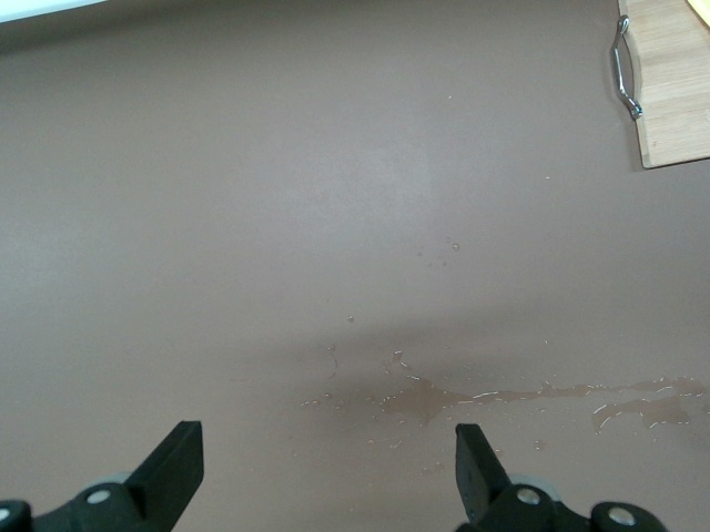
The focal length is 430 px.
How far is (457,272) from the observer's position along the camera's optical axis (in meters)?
0.528

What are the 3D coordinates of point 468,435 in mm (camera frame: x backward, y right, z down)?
(-140, 36, 54)

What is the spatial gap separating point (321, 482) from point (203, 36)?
585mm

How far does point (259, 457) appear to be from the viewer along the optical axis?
55.9cm

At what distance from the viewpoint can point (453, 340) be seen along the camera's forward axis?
53.4 centimetres

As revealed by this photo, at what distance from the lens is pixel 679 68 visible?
0.490 m

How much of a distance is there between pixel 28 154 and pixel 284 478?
535 mm

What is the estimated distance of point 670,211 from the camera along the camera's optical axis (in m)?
0.509

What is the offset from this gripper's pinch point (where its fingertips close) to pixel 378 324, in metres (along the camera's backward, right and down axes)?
(-0.374, 0.036, 0.004)

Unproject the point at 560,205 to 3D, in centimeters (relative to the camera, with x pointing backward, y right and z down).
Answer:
(-51.6, 24.4, -7.9)

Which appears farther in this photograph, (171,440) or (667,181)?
(667,181)

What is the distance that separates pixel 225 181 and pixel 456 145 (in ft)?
0.944

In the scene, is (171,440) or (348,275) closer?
(171,440)

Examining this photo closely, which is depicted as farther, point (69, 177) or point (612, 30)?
point (69, 177)

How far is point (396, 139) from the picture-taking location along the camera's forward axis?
0.522 meters

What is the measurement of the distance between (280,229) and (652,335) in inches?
18.70

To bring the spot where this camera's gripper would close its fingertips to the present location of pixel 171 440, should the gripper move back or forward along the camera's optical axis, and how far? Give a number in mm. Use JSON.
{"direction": "back", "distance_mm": 32}

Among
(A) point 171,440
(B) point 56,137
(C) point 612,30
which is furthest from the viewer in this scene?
(B) point 56,137

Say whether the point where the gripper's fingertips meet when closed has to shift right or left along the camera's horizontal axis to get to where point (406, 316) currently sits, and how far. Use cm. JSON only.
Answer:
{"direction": "right", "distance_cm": 7.0}

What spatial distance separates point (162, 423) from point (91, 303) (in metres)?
0.184

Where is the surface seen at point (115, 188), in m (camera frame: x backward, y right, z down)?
(-0.546, -0.310, -0.105)

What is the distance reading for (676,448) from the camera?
0.526 m

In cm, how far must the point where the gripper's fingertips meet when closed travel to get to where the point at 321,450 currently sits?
42.6

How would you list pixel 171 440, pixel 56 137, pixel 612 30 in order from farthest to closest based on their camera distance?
pixel 56 137
pixel 612 30
pixel 171 440

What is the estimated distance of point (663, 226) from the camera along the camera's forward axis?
51.0 cm

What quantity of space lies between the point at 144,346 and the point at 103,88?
13.13 inches

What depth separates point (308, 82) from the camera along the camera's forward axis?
52.3 cm
